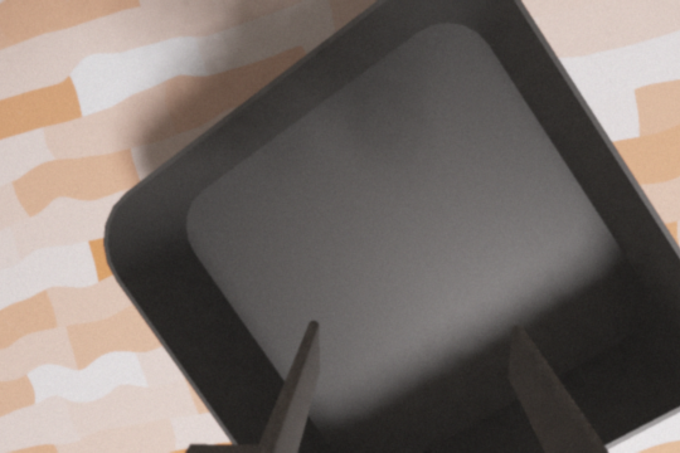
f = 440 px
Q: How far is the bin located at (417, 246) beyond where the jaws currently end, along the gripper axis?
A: 0.112 meters.
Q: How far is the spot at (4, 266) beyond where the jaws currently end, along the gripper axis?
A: 0.137 meters.
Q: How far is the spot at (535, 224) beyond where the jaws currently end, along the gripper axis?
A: 0.107 meters.
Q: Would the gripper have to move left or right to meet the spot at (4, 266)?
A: Left.
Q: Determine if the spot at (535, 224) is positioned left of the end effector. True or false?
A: False.
